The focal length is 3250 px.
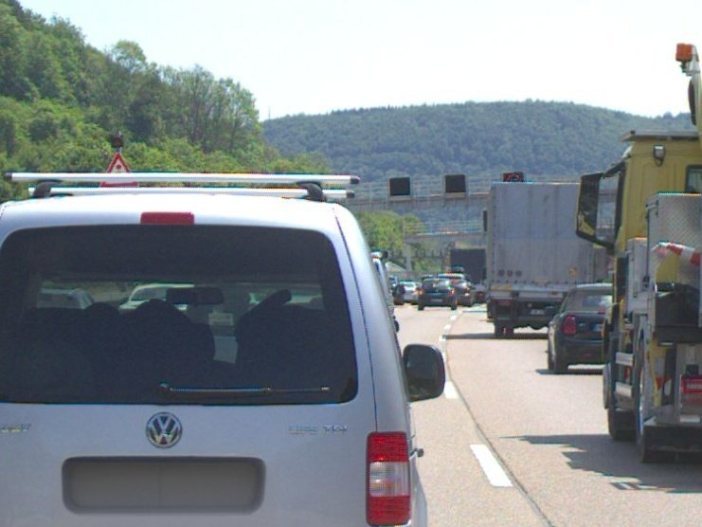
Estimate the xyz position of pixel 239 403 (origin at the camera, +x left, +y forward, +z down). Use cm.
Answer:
(37, 1085, 46)

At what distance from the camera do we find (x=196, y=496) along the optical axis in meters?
10.2

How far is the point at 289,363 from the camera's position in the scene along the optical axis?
10.4 metres

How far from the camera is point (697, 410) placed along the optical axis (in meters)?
25.8

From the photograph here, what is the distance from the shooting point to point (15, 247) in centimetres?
1028

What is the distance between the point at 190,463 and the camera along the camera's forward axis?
10106 millimetres

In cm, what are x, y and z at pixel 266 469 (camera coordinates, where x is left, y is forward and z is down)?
(26, 1019, 64)

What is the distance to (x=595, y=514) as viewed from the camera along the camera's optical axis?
21126 millimetres

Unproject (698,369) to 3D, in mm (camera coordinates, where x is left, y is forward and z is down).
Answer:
(-2779, 25930, 836)

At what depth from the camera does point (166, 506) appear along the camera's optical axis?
1007 cm

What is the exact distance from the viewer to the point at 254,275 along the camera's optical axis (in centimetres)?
1228

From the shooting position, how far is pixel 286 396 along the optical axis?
10268mm
